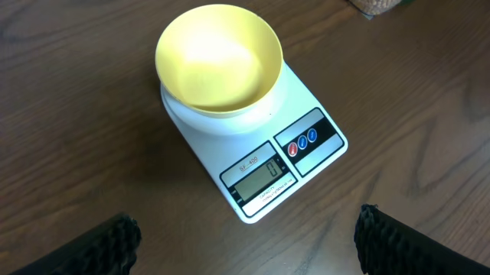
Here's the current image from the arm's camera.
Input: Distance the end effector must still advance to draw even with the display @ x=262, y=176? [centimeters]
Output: 15.1
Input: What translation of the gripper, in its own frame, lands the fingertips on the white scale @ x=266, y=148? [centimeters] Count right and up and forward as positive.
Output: 2.1, -5.8, 17.0
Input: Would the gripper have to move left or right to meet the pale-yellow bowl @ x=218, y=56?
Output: left
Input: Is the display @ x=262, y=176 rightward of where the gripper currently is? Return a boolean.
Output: True
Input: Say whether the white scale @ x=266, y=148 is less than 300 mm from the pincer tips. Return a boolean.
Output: True
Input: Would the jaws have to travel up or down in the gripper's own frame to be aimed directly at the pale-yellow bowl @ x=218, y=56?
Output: up
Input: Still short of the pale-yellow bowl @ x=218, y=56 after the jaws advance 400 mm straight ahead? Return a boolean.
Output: False
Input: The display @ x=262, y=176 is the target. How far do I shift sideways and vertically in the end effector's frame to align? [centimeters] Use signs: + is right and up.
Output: 1.8, -8.2
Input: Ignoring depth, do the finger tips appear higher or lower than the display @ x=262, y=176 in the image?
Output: Lower
